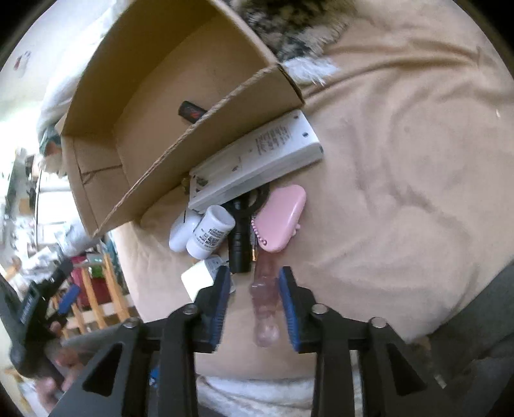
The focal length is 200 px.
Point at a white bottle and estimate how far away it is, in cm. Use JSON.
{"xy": [210, 232], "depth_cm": 14.9}
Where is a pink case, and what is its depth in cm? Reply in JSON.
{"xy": [281, 220], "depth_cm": 14.0}
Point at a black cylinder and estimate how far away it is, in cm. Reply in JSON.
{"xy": [239, 237], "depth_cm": 16.0}
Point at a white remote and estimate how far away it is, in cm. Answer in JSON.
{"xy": [257, 160], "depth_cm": 13.7}
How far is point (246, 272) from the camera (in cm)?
16.3
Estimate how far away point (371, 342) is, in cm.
5.5
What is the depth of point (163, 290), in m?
0.245
